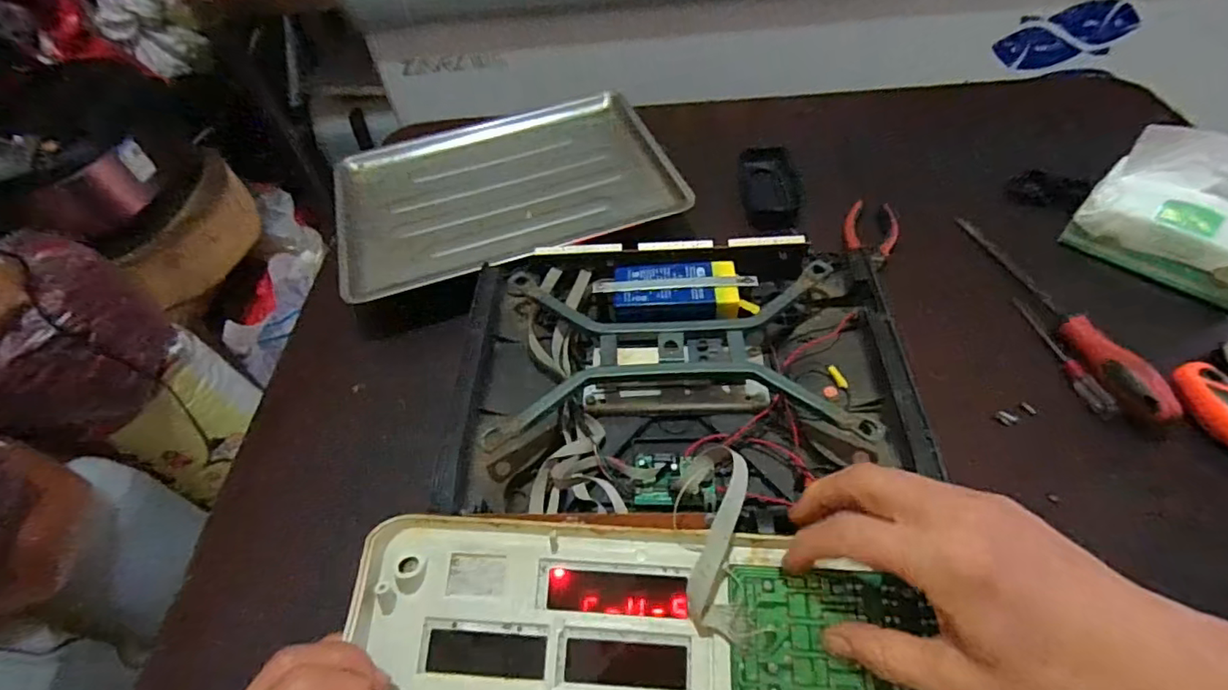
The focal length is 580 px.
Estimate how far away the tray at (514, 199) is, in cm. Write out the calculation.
Endpoints: (335, 236), (658, 144)
Physical size ~ 36.9 cm
Apparent size = sqrt((658 - 335)**2 + (236 - 144)**2) = 336 px
Depth = focal length * physical size / apparent size = 580 * 36.9 / 336 = 63.7 cm
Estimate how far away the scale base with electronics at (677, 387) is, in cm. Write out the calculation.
Endpoints: (468, 458), (927, 419)
Physical size ~ 34.7 cm
Apparent size = sqrt((927 - 468)**2 + (458 - 419)**2) = 461 px
Depth = focal length * physical size / apparent size = 580 * 34.7 / 461 = 43.7 cm
